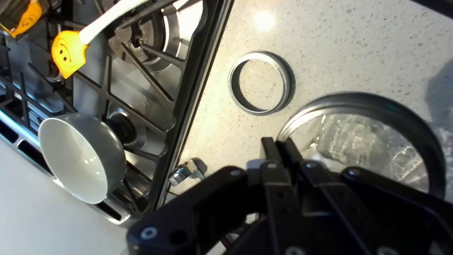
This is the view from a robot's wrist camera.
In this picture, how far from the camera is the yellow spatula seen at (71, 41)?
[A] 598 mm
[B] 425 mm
B
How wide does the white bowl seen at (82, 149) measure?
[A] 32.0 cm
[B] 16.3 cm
B
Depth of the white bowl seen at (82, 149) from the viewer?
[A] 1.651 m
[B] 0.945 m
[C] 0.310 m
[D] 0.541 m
D
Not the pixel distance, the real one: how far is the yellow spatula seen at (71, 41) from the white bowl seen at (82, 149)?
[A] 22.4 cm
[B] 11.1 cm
A
